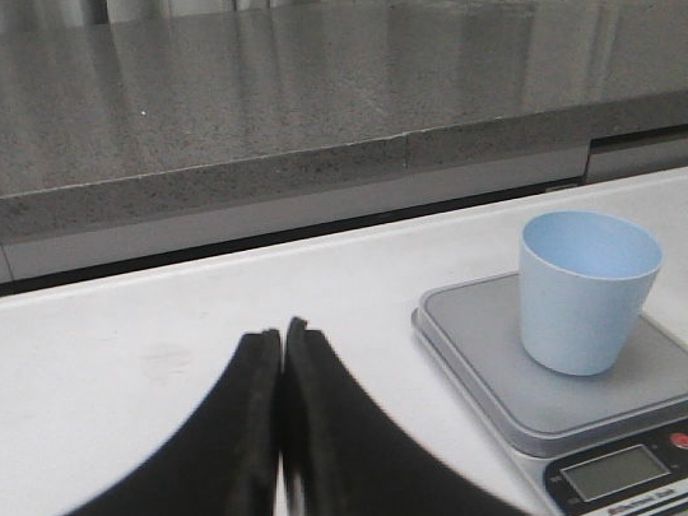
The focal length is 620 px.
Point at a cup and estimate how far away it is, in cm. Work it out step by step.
Pixel: (590, 263)
Endpoints: (576, 375), (596, 213)
Apparent span = √((596 - 576)² + (375 - 213)²) = 163 px
Physical span ≈ 9.9 cm
Depth = focal length · physical span / apparent span = 620 · 9.9 / 163 = 37.7 cm
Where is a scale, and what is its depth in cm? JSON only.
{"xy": [599, 441], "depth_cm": 36.1}
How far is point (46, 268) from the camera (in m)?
0.561
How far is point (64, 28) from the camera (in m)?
1.045
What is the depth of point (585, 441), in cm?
35.8
